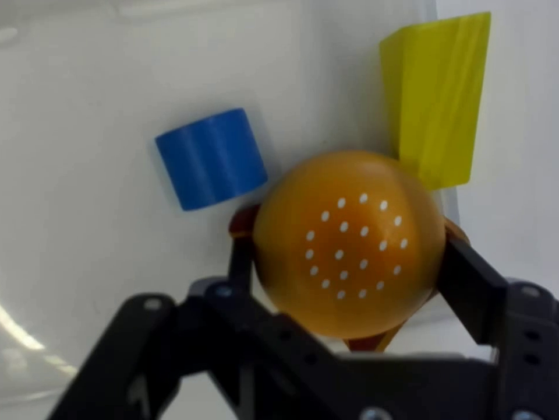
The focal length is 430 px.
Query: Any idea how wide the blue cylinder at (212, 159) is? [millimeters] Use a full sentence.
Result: Side to side, the width of the blue cylinder at (212, 159) is about 33 millimeters.
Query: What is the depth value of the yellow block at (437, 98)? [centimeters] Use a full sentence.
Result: Relative to the camera, the yellow block at (437, 98) sits at a depth of 14.4 centimeters.
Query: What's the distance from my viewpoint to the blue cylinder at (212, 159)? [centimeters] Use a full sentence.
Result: The blue cylinder at (212, 159) appears at a camera distance of 14.4 centimeters.
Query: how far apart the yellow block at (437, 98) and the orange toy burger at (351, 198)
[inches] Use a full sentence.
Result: The yellow block at (437, 98) and the orange toy burger at (351, 198) sit about 1.8 inches from each other.
